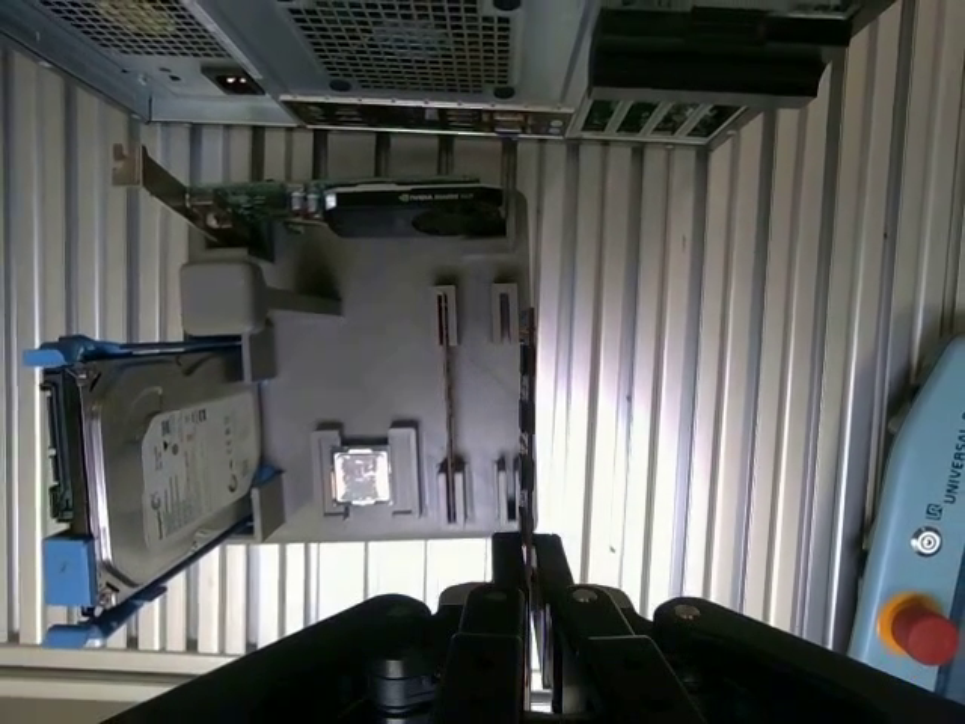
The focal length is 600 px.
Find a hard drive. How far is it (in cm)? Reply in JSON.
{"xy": [156, 436], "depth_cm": 26.5}
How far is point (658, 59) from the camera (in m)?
0.226
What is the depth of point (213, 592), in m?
0.389
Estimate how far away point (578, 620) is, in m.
0.106
